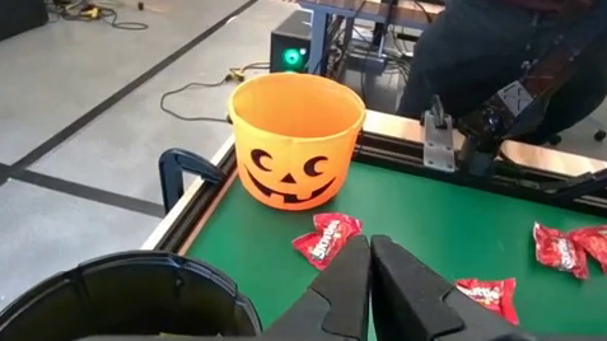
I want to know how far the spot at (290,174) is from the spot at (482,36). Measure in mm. 505 mm
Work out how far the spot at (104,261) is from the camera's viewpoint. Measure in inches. 12.5 in
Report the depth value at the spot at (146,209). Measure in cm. 178.4 cm
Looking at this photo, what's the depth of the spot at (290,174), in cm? 50.0 cm
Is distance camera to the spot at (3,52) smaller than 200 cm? No
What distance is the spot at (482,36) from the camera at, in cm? 75.6 cm
